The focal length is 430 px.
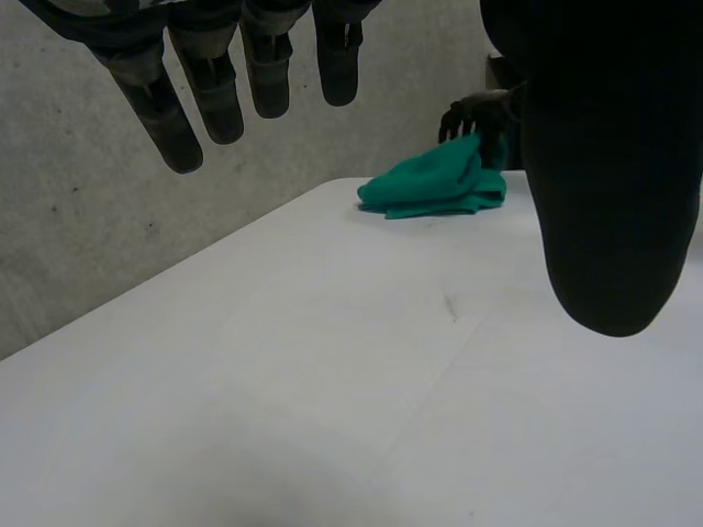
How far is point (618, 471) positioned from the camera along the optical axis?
0.788 feet

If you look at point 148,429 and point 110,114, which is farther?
point 110,114

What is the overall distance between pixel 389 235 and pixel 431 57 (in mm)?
914

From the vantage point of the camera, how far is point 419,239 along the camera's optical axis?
57.7 cm

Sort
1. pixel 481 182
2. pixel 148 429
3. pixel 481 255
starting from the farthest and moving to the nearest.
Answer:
1. pixel 481 182
2. pixel 481 255
3. pixel 148 429

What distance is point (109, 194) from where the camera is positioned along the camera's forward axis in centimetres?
64.2

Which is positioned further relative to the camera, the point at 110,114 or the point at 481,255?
the point at 110,114

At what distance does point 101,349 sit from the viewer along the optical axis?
513 mm

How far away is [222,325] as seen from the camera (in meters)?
0.491

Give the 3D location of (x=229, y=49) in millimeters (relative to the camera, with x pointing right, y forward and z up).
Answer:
(-222, 771, 391)

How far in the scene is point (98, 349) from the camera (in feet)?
1.688

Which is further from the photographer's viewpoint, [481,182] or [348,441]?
[481,182]

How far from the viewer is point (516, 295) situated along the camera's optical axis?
1.360 feet

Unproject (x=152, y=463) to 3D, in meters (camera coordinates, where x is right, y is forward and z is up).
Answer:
(-0.152, 0.325, -0.150)

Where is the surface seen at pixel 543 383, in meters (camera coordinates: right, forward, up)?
(0.138, 0.310, -0.084)

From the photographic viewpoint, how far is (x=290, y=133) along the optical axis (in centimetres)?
90.3

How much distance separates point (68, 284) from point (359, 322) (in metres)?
0.452

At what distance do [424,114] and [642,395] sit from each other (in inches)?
45.35

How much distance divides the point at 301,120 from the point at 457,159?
1.406ft

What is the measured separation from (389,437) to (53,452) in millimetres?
291

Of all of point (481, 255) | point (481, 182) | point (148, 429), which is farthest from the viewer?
point (481, 182)

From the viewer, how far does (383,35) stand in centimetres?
110.1

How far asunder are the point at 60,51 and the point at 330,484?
2.118 feet
